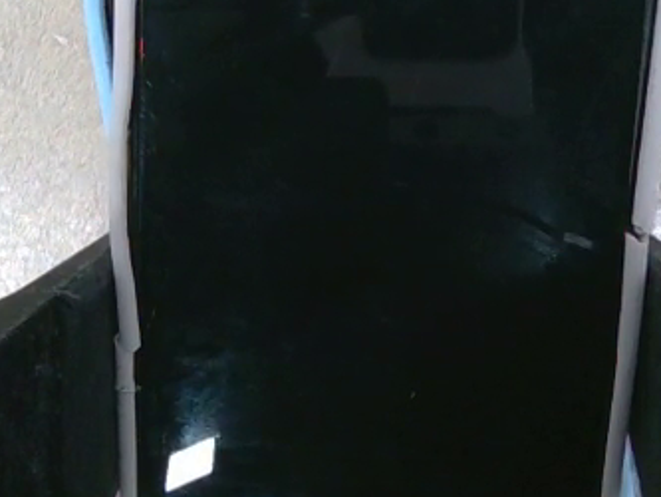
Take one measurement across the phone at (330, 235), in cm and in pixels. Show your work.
True span ≈ 7.7 cm
Edge pixels: (112, 235), (648, 235)
Span in pixels = 648 − 112 = 536 px
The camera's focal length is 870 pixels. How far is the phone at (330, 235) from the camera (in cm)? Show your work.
Depth = focal length × true span / span in pixels = 870 × 7.7 / 536 = 12.5 cm
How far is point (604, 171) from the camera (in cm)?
12.3
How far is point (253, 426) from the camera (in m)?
0.126
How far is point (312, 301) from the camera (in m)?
0.124
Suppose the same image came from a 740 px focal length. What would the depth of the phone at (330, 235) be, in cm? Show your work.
Depth = focal length × true span / span in pixels = 740 × 7.7 / 536 = 10.6 cm
